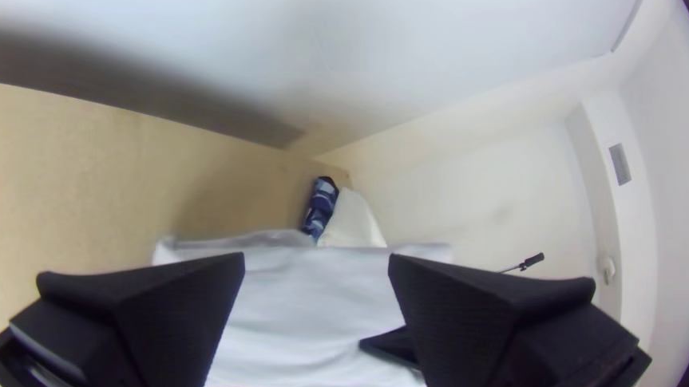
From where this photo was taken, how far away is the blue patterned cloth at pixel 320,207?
52.4 cm
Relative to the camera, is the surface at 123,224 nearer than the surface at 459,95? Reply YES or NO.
YES
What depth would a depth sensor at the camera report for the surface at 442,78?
73.6 cm
